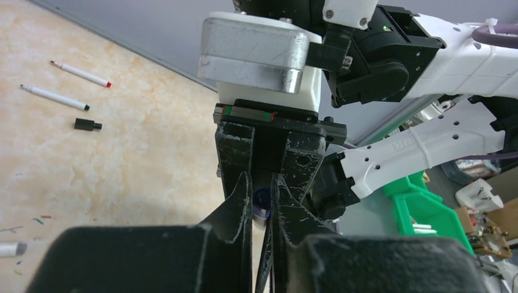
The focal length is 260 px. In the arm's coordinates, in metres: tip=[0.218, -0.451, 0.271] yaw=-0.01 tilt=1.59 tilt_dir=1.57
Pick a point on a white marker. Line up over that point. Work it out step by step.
White marker: at (76, 71)
Going straight down, the gripper lands at: (159, 285)
Error right in the image: about -0.210 m
Error up in the image: about 0.286 m
Image right, in the arm's axes = (cos(yaw), sin(yaw)) = (cos(-0.01), sin(-0.01)) = (1.000, -0.010)
Image up, in the arm's axes = (-sin(yaw), cos(yaw)) = (0.010, 1.000)
Move = error right * image right + error up * image up = -0.210 * (1.000, -0.010) + 0.286 * (0.010, 1.000) = (-0.207, 0.288) m
Target = tip + move = (0.218, -0.451) + (-0.207, 0.288) = (0.011, -0.163) m
Length of the move = sqrt((-0.207)^2 + 0.288^2) = 0.355 m
Lined up to begin with (within 0.02 m)? 0.355 >= 0.02, so no
